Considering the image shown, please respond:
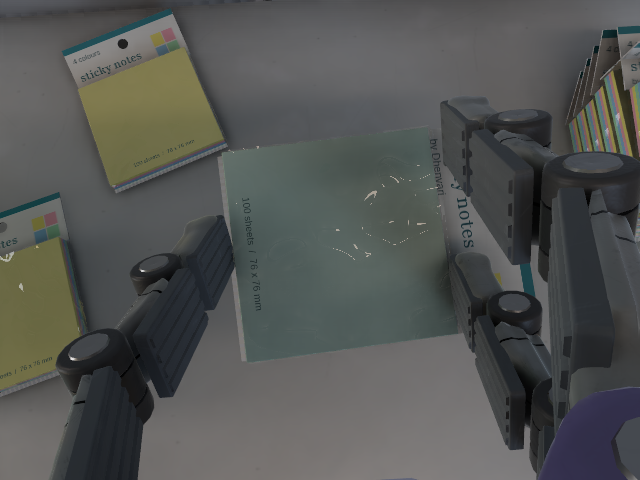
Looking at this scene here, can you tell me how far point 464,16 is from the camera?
321 millimetres

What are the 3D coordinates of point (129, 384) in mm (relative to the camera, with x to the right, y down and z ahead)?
(-43, 32, 104)

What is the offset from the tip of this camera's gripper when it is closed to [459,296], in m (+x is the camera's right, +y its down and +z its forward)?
(0.042, 0.016, 0.006)

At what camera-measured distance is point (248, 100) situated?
1.022 feet

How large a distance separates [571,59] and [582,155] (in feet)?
0.917

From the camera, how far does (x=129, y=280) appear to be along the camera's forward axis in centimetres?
28.2

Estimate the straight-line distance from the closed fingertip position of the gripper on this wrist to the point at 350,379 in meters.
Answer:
0.137

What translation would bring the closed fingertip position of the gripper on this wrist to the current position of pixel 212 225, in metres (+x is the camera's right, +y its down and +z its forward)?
(-0.040, -0.008, 0.008)

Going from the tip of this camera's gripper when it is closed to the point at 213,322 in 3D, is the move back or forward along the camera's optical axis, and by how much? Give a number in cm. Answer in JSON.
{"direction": "forward", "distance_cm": 12.6}

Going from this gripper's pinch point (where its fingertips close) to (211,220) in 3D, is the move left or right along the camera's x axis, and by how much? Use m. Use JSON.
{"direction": "left", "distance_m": 0.041}

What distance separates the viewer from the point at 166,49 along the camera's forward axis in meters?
0.321

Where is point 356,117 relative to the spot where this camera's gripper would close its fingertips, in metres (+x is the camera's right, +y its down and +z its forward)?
(0.020, -0.083, 0.157)

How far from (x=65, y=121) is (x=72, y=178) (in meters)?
0.043

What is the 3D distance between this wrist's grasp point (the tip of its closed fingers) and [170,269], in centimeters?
5.0

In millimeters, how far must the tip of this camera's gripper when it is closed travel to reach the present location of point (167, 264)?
50

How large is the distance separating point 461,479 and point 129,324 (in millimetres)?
208

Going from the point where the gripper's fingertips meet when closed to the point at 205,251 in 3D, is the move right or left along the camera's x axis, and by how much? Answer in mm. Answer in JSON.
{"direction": "left", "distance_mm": 40}

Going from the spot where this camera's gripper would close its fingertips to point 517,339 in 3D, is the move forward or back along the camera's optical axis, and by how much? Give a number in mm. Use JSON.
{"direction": "back", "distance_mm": 25}

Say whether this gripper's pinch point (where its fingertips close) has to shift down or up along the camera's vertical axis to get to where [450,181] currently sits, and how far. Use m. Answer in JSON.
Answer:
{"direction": "up", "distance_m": 0.026}

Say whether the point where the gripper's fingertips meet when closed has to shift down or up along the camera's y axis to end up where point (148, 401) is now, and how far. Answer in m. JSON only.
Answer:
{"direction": "down", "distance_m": 0.035}
